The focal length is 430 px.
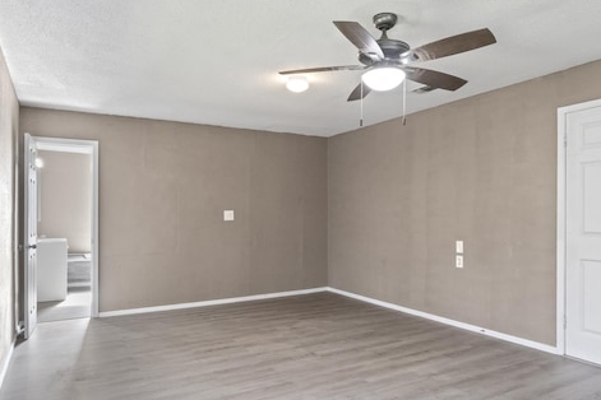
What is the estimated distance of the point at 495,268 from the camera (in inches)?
169

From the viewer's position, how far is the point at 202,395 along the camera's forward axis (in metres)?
2.87

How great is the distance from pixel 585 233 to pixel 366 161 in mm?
3002

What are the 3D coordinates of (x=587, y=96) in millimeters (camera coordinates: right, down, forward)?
(2356, -846, 3615)

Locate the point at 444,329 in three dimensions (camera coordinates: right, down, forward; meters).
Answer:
(1.55, 1.40, 4.58)

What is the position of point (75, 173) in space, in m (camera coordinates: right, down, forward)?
(-4.34, -0.49, 8.30)

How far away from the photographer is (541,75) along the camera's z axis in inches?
155

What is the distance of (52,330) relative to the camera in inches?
176

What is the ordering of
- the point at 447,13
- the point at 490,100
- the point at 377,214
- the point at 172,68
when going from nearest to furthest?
1. the point at 447,13
2. the point at 172,68
3. the point at 490,100
4. the point at 377,214

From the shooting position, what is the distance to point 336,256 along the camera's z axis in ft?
21.9

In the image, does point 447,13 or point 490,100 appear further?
point 490,100

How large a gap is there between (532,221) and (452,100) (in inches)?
61.7

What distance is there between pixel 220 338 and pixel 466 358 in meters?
2.30

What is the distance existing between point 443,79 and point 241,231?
3.79 meters

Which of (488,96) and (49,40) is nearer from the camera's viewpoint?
(49,40)

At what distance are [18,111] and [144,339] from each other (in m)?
2.85

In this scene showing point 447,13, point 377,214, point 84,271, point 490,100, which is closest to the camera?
point 447,13

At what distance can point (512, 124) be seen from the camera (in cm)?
420

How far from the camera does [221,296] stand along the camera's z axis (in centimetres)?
590

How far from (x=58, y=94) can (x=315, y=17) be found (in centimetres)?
304

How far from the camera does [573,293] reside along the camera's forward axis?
365cm

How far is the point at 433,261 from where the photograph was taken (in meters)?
5.04
